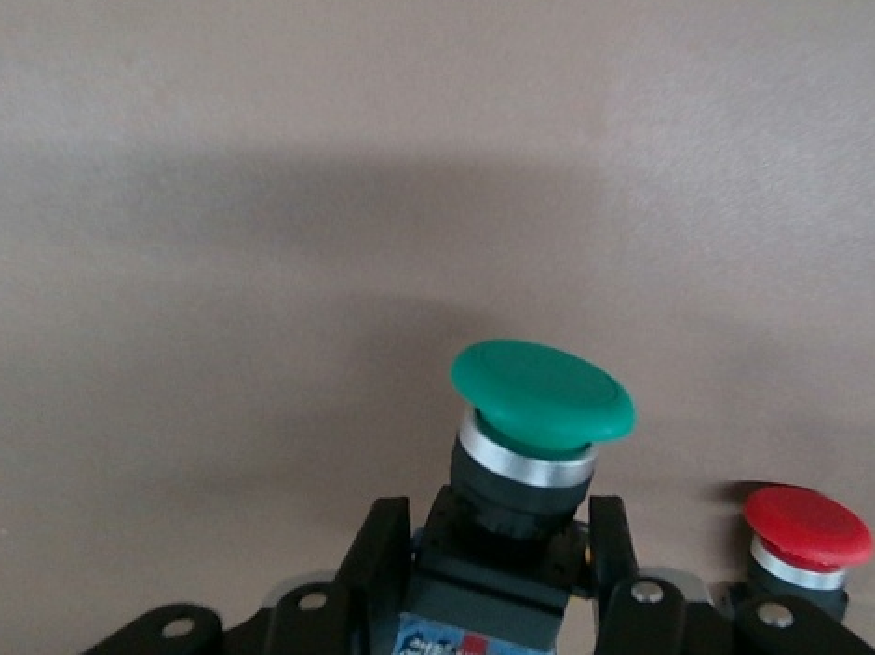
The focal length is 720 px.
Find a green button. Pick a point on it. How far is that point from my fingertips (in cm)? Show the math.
Where the fingertips would meet: at (496, 535), depth ≈ 16.4 cm
Green button: at (550, 401), depth ≈ 14.4 cm
Ahead = object depth − fingertip depth = 14.4 − 16.4 = -2.0 cm
Right of the fingertips ≈ 1.2 cm
Down from the fingertips ≈ -3.4 cm
Distance = √(ahead² + right² + down²) = √((-2.0)² + 1.2² + (-3.4)²) = 4.1 cm
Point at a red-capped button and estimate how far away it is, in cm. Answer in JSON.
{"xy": [810, 531], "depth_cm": 21.7}
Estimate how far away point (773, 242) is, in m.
0.230
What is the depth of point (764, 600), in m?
0.111
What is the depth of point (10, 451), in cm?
24.8
